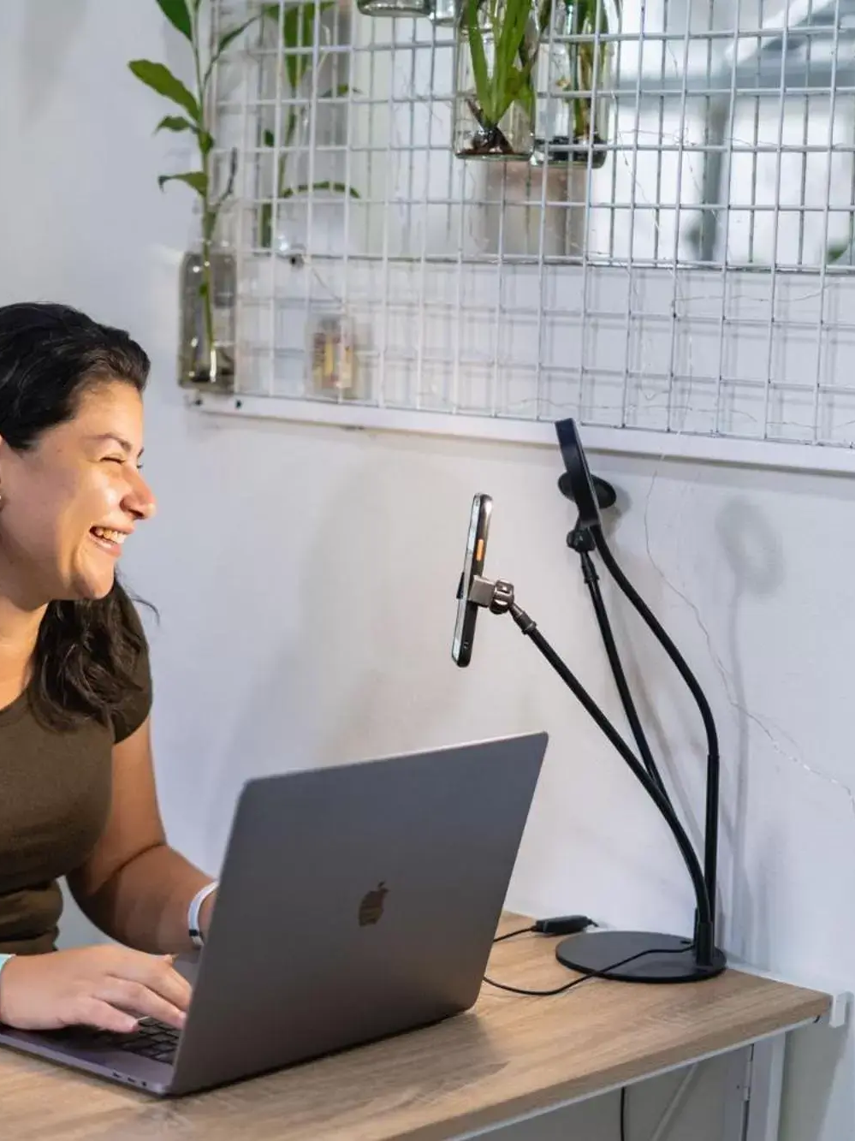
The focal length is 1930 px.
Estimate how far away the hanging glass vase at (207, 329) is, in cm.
244.1
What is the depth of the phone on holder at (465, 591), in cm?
189.1
